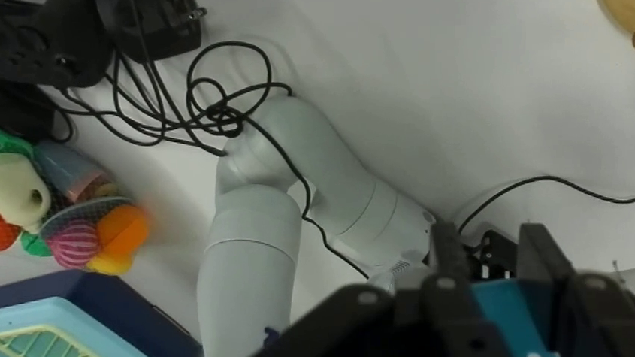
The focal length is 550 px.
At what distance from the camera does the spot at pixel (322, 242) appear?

It's roughly 0.660 m from the lens.

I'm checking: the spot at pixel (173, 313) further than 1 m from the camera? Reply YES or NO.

NO

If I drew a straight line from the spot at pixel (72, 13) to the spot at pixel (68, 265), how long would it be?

Somewhere around 0.303 m.

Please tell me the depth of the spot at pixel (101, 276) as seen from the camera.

It's about 0.780 m away.

